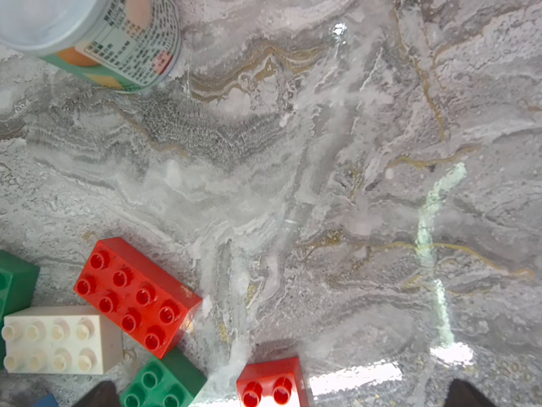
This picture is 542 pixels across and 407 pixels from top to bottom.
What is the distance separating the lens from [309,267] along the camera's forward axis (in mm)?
186

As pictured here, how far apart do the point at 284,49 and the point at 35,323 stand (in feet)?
0.66

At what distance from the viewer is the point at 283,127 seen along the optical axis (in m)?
0.19

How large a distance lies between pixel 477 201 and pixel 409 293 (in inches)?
2.19

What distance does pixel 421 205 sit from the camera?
0.17 m

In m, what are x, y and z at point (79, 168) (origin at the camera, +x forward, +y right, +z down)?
(0.214, -0.119, -0.020)

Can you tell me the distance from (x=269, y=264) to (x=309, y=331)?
0.134ft

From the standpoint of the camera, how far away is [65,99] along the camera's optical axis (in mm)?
216

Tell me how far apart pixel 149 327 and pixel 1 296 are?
0.316 feet

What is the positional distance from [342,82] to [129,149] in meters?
0.13

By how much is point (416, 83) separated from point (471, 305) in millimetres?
111

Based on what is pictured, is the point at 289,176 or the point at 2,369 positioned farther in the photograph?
the point at 2,369

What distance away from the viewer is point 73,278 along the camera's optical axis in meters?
0.22

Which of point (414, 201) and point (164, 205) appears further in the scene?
point (164, 205)

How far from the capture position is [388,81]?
0.18 meters

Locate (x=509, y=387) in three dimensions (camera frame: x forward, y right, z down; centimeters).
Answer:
(16.6, 12.1, 8.7)

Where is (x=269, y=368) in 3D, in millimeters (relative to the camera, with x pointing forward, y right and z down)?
(183, 0, 83)

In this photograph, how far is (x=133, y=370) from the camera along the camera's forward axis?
208mm

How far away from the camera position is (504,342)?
0.17m

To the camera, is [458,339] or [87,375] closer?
[458,339]

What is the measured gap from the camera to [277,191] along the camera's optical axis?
7.48 inches
